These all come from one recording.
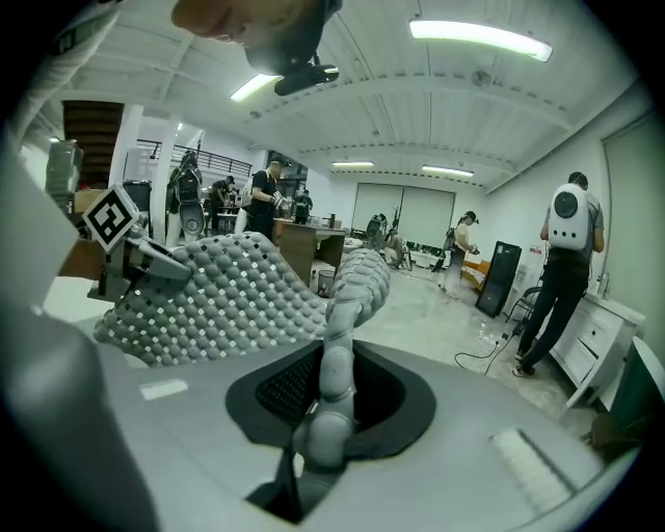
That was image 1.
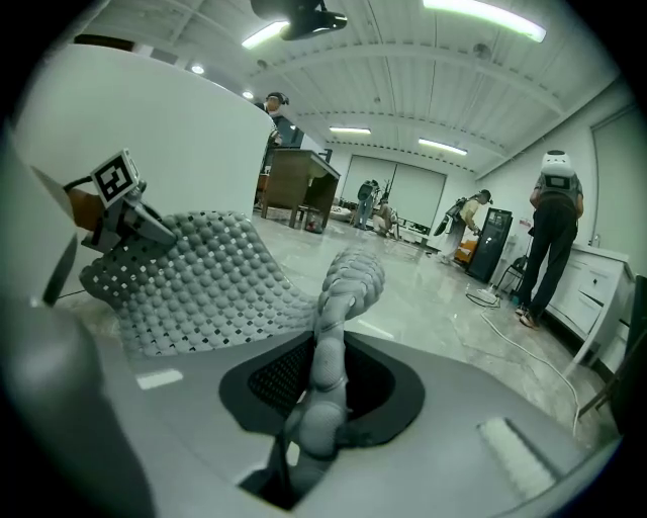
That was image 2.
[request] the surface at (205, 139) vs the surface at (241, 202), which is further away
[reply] surface at (241, 202)
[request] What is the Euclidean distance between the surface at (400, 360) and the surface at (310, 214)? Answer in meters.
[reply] 1.39
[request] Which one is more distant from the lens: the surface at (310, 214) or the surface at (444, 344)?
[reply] surface at (310, 214)
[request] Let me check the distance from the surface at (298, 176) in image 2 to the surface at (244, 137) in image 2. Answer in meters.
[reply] 0.83
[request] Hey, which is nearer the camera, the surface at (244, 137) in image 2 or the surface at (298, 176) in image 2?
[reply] surface at (244, 137) in image 2
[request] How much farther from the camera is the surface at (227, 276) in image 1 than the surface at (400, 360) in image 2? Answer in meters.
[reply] 0.19
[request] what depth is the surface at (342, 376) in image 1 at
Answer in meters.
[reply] 0.08
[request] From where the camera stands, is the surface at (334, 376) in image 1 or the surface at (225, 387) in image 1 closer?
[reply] surface at (225, 387) in image 1
